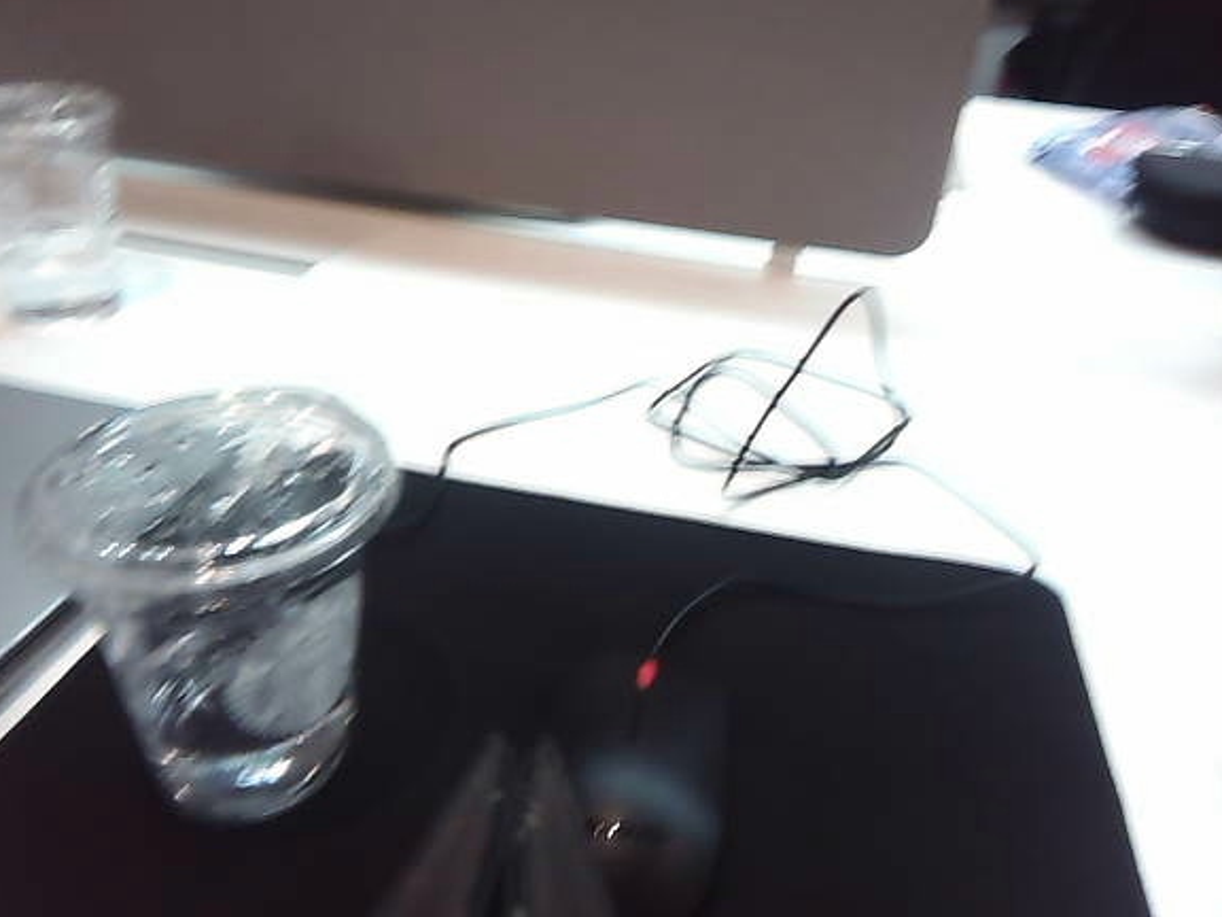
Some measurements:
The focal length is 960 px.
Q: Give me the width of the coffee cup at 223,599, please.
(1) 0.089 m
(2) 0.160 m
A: 1
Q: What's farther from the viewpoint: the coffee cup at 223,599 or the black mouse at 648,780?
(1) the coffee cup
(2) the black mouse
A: 2
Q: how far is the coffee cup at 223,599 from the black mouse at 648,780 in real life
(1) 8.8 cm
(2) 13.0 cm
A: 2
